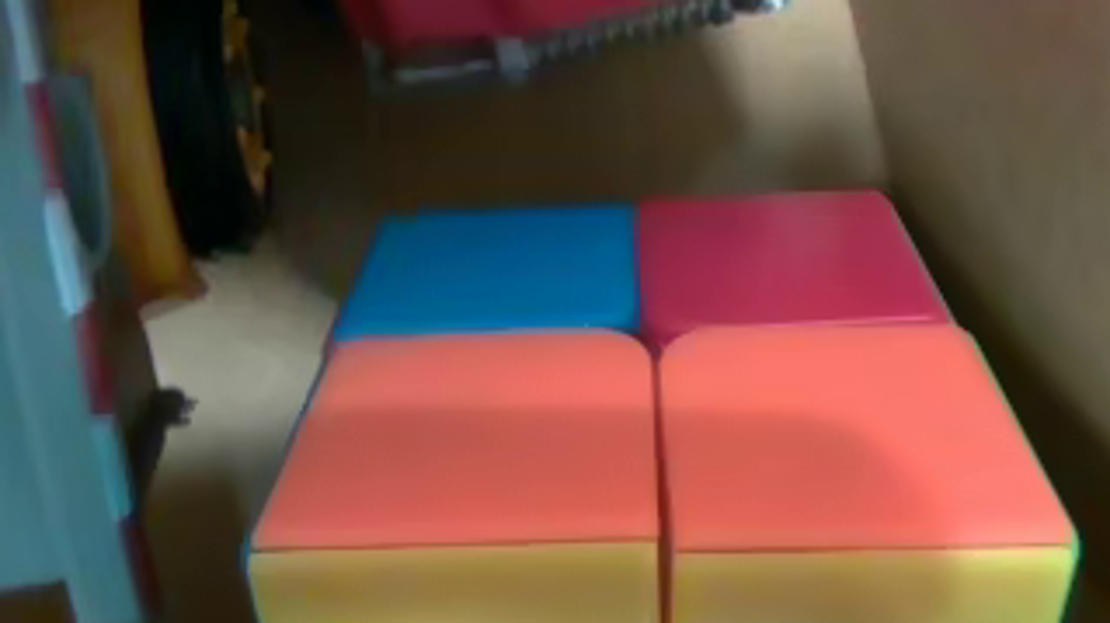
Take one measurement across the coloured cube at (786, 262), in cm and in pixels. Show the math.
Actual size ≈ 2.3 cm
Opposite edges: (640, 275), (914, 251)
Size in pixels = √((914 - 640)² + (275 - 251)²) = 275 px
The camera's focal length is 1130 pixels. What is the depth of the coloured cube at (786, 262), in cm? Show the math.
Depth = focal length · actual size / size in pixels = 1130 · 2.3 / 275 = 9.5 cm
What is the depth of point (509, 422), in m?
0.076
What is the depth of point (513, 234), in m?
0.099
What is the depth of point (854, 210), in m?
0.102
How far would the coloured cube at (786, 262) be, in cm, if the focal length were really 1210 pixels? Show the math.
Depth = focal length · actual size / size in pixels = 1210 · 2.3 / 275 = 10.1 cm
